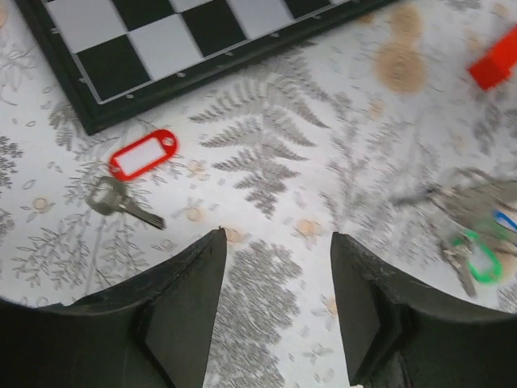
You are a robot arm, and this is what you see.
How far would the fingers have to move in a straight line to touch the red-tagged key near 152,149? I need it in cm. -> 13.3 cm
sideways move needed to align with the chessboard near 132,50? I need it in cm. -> 9.4 cm to the left
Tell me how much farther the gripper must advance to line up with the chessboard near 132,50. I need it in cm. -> 13.4 cm
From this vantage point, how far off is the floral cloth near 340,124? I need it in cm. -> 26.8 cm
